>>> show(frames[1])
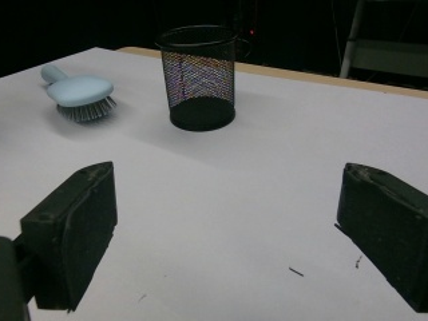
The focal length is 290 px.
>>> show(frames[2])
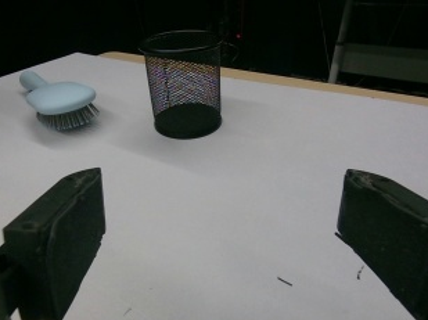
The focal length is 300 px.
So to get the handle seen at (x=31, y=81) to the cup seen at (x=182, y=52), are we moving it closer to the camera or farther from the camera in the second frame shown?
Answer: closer
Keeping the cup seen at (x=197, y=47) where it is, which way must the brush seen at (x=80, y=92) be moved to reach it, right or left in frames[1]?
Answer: right
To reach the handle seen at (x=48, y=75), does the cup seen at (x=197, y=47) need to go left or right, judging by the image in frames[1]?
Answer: left
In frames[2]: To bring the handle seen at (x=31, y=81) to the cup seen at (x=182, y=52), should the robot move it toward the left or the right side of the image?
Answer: right
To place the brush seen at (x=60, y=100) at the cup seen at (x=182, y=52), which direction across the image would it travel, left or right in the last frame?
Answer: right
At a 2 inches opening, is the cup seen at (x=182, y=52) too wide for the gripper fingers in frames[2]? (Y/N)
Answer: Y
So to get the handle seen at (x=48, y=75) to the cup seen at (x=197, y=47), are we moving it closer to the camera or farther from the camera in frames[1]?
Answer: closer
